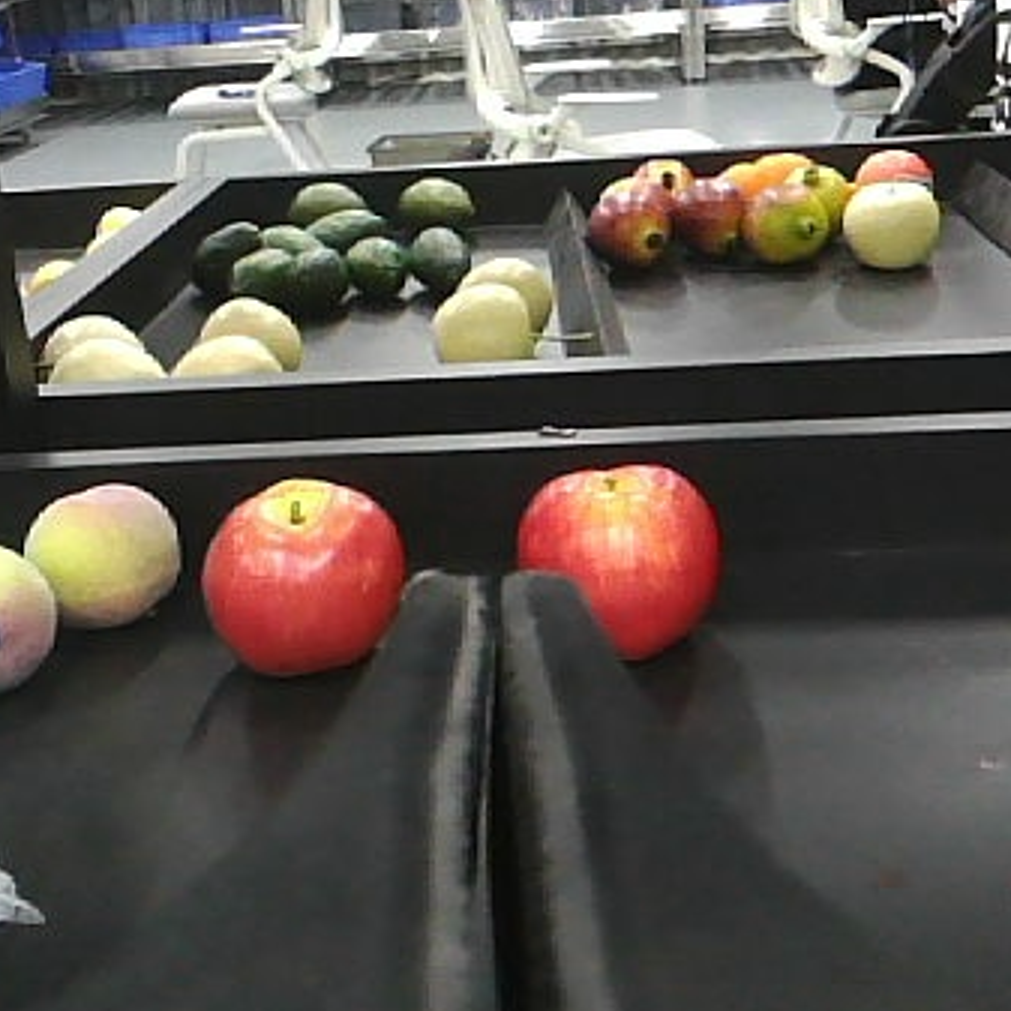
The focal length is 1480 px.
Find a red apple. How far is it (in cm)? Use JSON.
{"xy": [631, 532], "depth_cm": 69.4}
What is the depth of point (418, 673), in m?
0.097
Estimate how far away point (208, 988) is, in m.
0.064
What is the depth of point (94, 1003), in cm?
6.3
